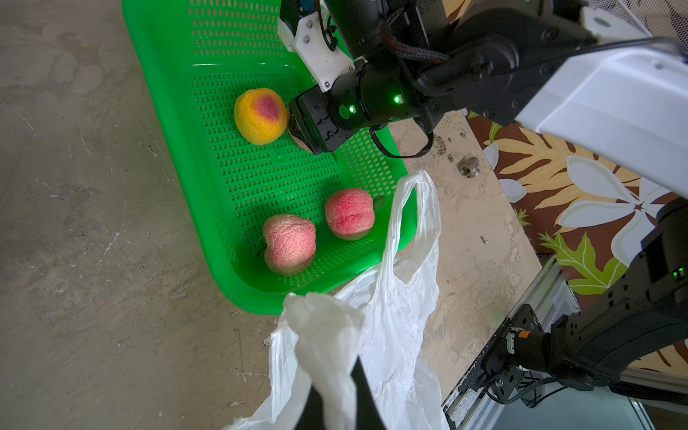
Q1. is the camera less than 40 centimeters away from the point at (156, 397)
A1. Yes.

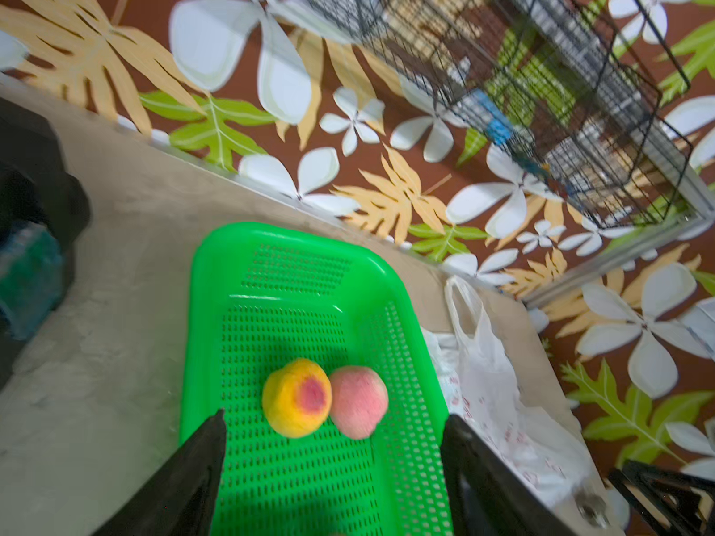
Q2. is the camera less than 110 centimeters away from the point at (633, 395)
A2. Yes.

